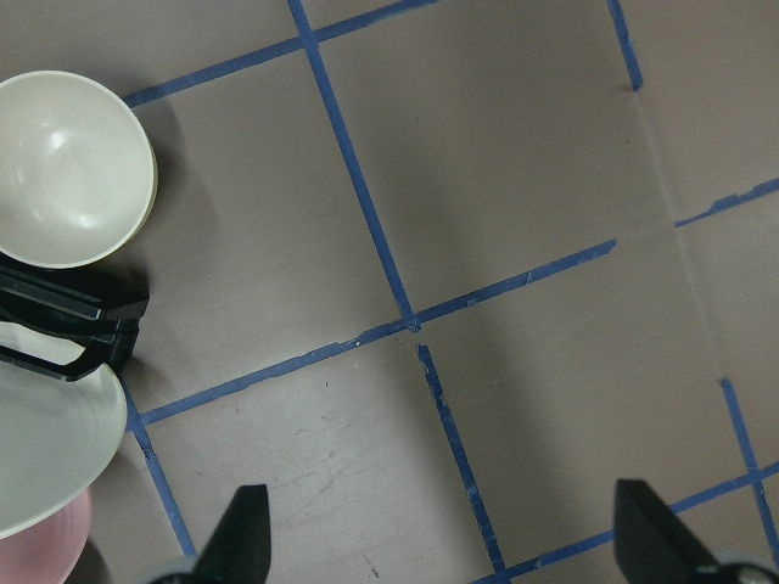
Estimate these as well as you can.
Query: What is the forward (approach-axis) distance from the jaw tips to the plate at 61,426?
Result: roughly 23.2 cm
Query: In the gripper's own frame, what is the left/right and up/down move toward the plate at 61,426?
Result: 24.7 cm left and 6.1 cm down
